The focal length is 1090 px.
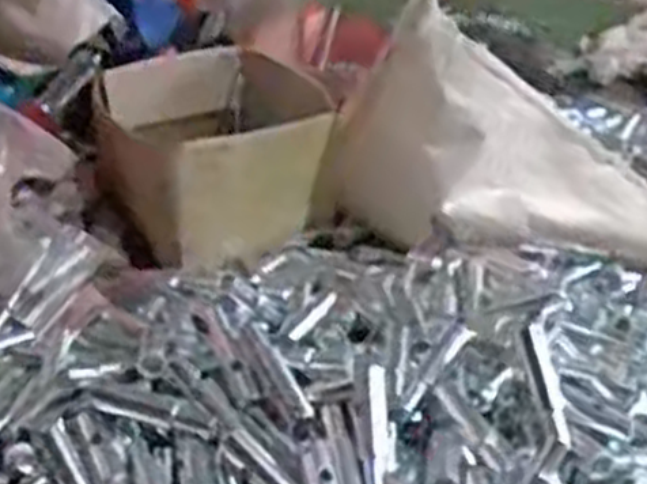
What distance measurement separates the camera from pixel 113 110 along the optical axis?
785 millimetres

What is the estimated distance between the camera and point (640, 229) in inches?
26.70

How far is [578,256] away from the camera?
2.041ft

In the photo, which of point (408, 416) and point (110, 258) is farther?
point (110, 258)

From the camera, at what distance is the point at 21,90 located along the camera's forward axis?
0.79m

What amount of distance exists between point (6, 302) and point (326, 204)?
0.802 feet

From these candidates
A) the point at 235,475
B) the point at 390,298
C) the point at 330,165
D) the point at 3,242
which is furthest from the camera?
the point at 330,165

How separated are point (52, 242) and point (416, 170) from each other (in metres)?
0.27

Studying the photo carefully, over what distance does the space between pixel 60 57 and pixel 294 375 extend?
0.45 metres

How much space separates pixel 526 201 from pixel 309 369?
0.912 feet

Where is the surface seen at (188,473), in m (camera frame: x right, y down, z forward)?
(-0.050, 0.086, 0.397)

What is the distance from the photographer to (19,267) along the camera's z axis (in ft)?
2.02

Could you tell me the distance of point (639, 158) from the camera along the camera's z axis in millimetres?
766

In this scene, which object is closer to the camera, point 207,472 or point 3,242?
point 207,472

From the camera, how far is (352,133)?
0.75 m

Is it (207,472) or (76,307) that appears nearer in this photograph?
(207,472)

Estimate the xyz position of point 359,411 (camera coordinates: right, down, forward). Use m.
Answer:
(0.014, 0.064, 0.406)

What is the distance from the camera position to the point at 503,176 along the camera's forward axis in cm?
65.5

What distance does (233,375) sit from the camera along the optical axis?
0.43 meters

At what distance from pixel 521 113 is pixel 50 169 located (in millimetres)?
287

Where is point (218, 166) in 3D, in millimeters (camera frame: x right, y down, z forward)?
(-72, -52, 743)

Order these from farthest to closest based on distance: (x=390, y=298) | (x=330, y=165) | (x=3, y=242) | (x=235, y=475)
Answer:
(x=330, y=165) → (x=3, y=242) → (x=390, y=298) → (x=235, y=475)
